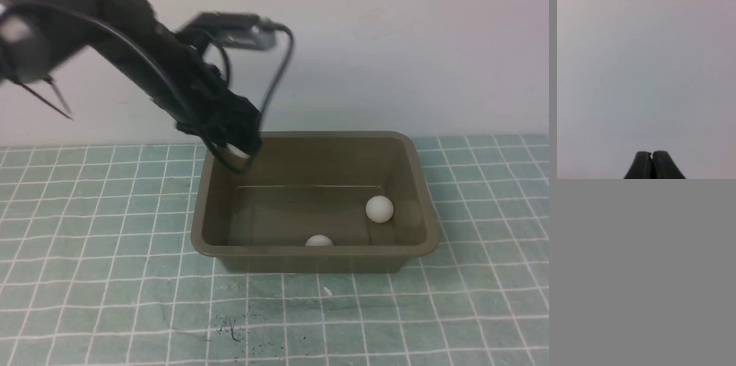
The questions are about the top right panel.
**Question:** What's the distance to the plain pale wall @ (637, 62) from the camera position?
**Answer:** ~0.551 m

**Question:** Which sits closer to the camera, the spot at (611, 130) or the spot at (675, 5), in this frame?
**Answer:** The spot at (675, 5)

**Question:** How far does the spot at (611, 130) sit from the plain pale wall @ (637, 62)?
**Answer:** ~0.167 m

**Question:** Estimate the distance from the camera to the spot at (610, 146).
**Answer:** ~0.614 m

**Question:** Determine the distance from the spot at (675, 5) to the spot at (721, 158).
**Answer:** ~0.328 m

**Question:** The spot at (610, 146) and the spot at (663, 97): distance?
**Answer:** ~0.170 m

